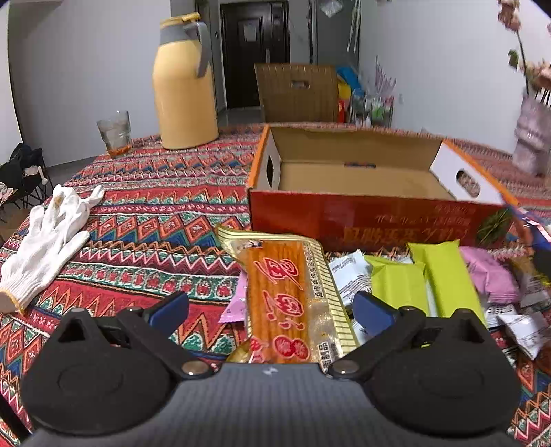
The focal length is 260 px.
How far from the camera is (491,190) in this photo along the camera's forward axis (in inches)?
9.92

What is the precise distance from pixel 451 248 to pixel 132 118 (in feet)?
10.156

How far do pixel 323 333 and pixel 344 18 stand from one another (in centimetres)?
320.1

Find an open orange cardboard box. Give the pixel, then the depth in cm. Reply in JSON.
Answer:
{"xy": [362, 220], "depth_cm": 22.6}

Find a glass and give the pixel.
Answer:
(115, 132)

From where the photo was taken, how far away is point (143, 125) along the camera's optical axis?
2473mm

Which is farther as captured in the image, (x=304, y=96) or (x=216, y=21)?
(x=216, y=21)

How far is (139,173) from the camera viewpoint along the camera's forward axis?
0.437m

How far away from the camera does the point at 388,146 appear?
0.397 m

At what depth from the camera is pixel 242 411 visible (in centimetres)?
4.4

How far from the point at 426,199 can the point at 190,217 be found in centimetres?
26.6

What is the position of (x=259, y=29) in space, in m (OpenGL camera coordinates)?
(-0.214, 3.496, -3.490)

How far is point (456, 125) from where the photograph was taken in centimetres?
99.5

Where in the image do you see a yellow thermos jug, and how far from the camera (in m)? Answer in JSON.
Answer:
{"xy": [184, 86], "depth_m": 0.451}

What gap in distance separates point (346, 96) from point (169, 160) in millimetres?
2254

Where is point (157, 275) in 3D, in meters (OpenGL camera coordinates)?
(-0.113, -0.045, -0.232)

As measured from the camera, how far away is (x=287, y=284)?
0.570ft

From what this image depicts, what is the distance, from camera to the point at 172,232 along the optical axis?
0.935ft

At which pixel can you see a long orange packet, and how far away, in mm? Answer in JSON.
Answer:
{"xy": [285, 295], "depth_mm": 164}

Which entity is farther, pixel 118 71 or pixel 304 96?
pixel 118 71

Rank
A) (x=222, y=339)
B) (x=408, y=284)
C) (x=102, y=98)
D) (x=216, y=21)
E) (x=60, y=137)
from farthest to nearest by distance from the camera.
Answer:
(x=216, y=21) → (x=60, y=137) → (x=102, y=98) → (x=222, y=339) → (x=408, y=284)
